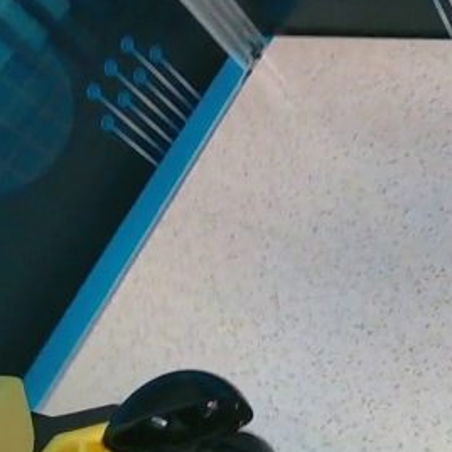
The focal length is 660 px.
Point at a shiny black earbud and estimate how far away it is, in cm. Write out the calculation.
Location: (186, 405)
Edges: (105, 430), (238, 392)
Size in the image = √((238 - 105)² + (430 - 392)²) = 138 px
True size ≈ 4.2 cm
Distance from the camera = focal length · true size / size in the image = 660 · 4.2 / 138 = 20.1 cm
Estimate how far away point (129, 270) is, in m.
0.78
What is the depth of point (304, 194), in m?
0.69
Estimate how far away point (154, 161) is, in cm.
87.2
